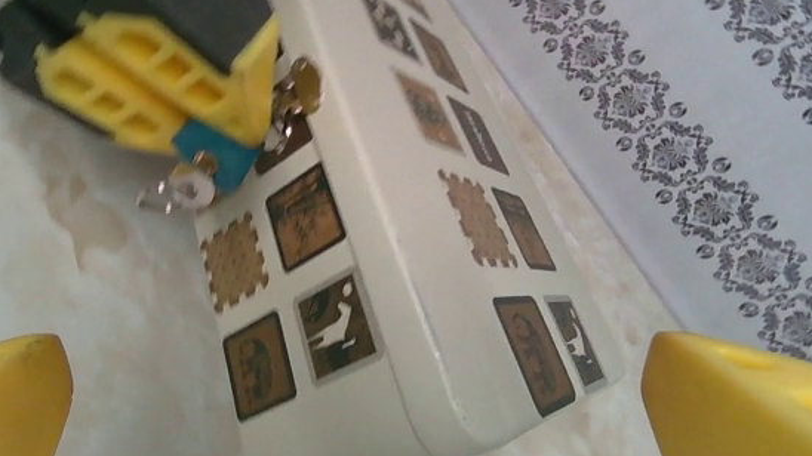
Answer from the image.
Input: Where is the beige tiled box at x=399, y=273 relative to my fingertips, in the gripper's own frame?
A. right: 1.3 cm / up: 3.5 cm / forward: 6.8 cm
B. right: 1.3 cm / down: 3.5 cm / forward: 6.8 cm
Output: B
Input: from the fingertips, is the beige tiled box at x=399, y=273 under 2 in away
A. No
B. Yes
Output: A
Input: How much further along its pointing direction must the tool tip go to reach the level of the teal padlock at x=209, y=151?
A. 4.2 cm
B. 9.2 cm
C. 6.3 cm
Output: B
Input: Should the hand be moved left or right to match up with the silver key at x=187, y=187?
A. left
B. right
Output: A
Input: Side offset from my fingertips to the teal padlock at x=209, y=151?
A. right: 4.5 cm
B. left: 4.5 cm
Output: B
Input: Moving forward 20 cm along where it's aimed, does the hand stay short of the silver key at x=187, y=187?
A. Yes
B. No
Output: B
